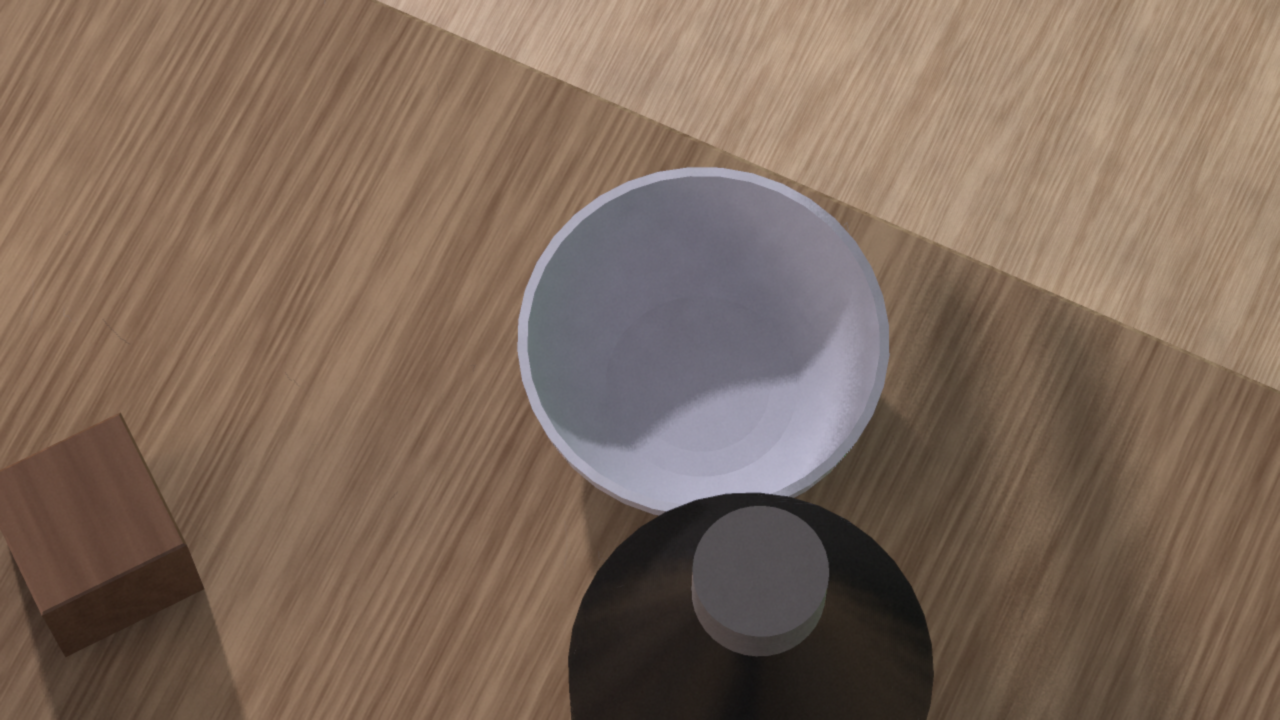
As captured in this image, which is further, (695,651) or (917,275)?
(917,275)

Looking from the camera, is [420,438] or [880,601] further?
[420,438]

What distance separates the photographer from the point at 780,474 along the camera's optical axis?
1.10m

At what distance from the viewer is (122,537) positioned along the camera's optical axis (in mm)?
1063

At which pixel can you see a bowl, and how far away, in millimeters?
(702, 339), 1131 millimeters

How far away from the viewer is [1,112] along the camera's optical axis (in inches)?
45.80

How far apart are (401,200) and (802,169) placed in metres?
0.93

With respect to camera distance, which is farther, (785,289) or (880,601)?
(785,289)

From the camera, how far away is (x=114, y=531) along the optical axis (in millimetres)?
1064

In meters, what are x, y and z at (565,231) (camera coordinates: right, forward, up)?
(-0.023, 1.097, 0.039)

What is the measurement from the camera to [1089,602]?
3.626 feet

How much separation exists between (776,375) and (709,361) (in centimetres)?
2.2

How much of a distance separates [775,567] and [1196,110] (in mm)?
1337

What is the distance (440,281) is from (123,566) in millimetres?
149

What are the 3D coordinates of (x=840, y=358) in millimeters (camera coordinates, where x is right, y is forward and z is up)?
(62, 1113, 0)

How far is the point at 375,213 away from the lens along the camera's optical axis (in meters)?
1.15

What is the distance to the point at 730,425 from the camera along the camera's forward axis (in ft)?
3.68

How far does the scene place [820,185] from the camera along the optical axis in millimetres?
2059
